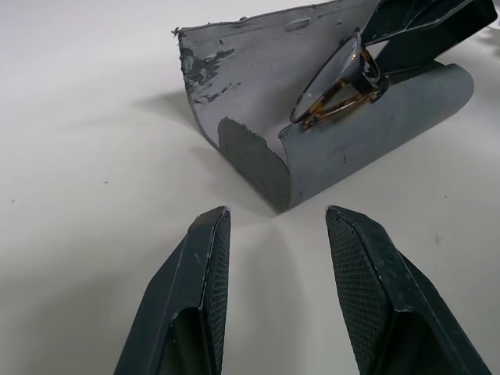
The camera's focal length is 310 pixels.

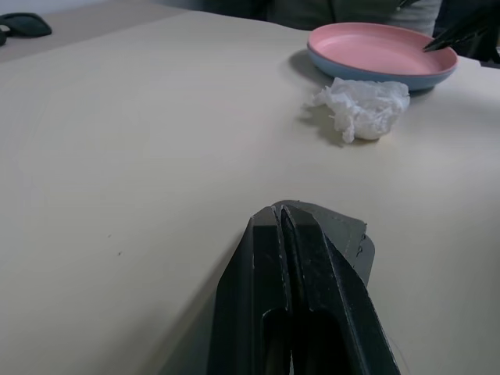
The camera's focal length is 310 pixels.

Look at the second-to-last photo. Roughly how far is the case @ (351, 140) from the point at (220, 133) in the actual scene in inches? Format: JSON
{"estimate_in": 2.5}

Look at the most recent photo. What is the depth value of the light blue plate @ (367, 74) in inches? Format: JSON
{"estimate_in": 13.0}

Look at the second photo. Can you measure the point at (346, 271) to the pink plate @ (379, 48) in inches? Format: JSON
{"estimate_in": 18.4}

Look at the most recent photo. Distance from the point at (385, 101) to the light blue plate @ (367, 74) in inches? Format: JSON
{"estimate_in": 3.7}

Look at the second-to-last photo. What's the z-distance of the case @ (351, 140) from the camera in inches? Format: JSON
{"estimate_in": 5.5}

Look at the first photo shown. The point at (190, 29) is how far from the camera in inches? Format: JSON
{"estimate_in": 6.3}

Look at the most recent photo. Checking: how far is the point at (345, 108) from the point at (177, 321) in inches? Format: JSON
{"estimate_in": 8.4}

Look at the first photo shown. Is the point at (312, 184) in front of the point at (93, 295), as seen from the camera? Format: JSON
{"estimate": false}

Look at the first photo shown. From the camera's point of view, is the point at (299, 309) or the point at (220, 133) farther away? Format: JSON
{"estimate": "point at (220, 133)"}

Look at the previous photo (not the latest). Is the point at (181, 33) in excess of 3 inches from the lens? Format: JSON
{"estimate": true}

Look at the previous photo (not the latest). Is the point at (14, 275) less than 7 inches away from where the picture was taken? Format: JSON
{"estimate": true}

